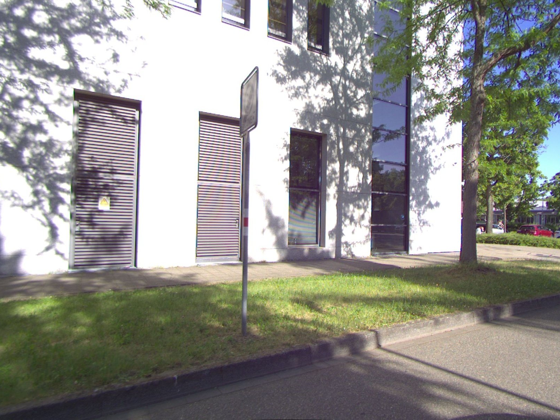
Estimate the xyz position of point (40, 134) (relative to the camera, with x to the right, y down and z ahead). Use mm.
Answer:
(-5457, -1645, 8082)

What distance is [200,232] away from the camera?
399 inches

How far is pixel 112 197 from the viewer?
908cm

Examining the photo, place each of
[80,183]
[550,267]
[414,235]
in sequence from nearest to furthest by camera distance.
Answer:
[80,183] < [550,267] < [414,235]

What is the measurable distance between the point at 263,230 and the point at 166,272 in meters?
3.32

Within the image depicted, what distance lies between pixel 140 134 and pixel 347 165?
22.8 feet

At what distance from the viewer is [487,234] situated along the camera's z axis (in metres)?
21.3

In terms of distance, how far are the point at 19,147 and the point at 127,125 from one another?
2382mm

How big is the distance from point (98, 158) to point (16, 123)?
68.2 inches

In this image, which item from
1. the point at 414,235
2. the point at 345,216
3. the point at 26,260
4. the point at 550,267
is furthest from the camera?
the point at 414,235

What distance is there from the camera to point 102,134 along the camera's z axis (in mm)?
8932

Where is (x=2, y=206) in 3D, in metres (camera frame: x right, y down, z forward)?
(-6.06, -0.07, 7.75)

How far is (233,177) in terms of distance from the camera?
35.0 feet

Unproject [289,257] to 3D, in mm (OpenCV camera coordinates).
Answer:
(313, 1492, 11244)

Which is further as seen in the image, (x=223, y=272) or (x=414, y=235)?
(x=414, y=235)

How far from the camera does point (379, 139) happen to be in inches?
632

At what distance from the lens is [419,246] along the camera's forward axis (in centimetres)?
1437

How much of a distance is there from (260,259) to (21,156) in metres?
6.44

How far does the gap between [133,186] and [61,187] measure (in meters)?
1.62

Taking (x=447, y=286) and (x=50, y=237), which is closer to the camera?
(x=447, y=286)

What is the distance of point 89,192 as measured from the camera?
8792 mm

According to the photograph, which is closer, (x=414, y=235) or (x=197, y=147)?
(x=197, y=147)

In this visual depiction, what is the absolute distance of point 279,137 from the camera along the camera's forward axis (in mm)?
11113
